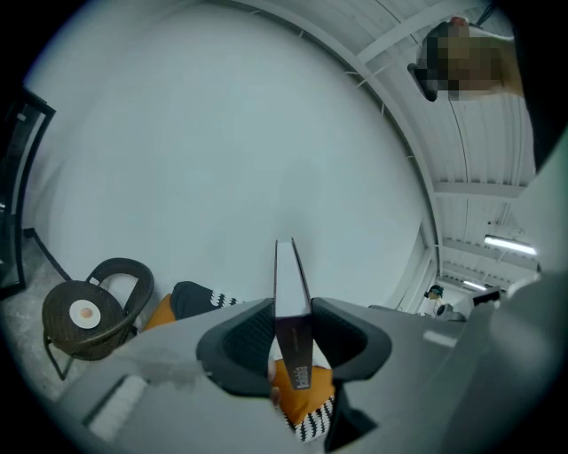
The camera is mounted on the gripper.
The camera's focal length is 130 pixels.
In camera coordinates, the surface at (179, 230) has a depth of 0.521 meters.
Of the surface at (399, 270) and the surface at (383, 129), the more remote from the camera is the surface at (399, 270).
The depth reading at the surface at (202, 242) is 0.568 meters.
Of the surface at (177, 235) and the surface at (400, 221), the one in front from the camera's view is the surface at (177, 235).
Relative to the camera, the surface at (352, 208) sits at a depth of 0.904 meters.
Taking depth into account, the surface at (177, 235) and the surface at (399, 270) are 2.231 meters apart.
